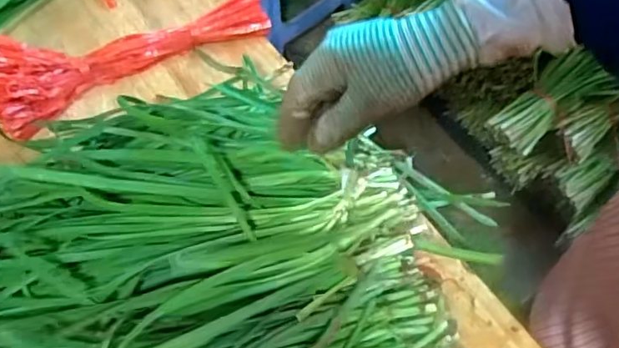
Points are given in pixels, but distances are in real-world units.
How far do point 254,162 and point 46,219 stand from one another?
0.605 feet

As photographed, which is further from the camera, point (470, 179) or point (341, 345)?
point (470, 179)

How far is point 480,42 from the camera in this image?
1.133ft

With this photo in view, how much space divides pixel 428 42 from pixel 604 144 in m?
0.929

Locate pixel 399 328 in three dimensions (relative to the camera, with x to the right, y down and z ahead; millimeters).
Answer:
(73, 125, 452)

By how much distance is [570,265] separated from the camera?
0.595 m

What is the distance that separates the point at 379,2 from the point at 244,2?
0.884m

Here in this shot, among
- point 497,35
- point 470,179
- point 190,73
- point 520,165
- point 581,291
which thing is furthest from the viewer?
point 470,179

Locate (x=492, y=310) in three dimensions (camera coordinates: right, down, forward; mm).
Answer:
(166, 124, 512)

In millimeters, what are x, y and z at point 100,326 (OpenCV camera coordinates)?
(-157, 115, 407)

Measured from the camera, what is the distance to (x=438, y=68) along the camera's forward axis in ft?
1.155

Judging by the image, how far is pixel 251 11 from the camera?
0.639 meters

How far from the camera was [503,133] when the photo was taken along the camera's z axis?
1.082 metres

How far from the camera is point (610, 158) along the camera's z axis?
111.8cm

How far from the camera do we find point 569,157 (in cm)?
114.8

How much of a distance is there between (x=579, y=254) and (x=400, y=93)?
330 millimetres

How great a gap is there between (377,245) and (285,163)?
0.109 meters

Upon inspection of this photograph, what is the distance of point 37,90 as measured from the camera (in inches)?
21.87

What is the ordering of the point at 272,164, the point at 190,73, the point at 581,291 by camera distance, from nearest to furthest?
the point at 272,164
the point at 581,291
the point at 190,73

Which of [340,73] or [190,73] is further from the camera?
[190,73]

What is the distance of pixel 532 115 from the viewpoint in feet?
3.488

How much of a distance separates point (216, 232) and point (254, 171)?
0.222 feet

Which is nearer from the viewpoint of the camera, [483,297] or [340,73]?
[340,73]
